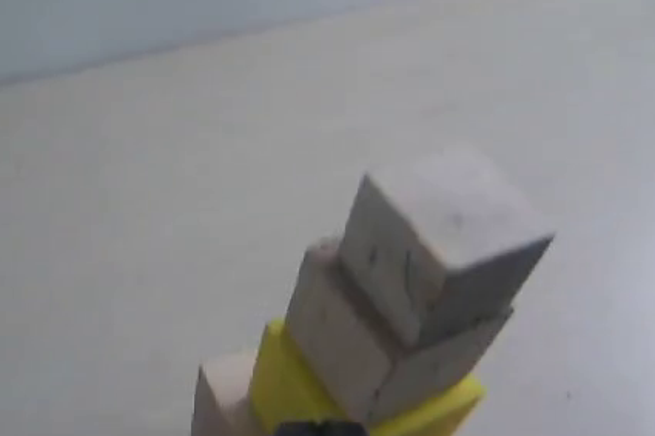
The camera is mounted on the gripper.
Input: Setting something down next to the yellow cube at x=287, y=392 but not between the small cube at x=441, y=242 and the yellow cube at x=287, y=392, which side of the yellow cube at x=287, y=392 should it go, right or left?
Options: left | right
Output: left
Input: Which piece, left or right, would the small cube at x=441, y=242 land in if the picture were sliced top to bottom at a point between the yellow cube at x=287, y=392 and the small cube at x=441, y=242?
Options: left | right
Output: right
